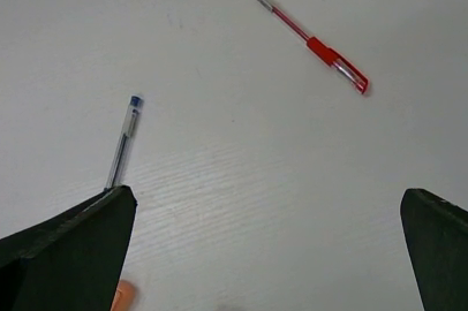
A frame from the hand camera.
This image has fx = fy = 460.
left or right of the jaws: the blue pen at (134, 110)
Left.

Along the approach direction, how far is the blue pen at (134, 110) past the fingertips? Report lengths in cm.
About 20 cm.

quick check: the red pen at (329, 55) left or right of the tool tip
Right.

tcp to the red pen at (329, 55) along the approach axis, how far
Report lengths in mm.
About 211 mm.

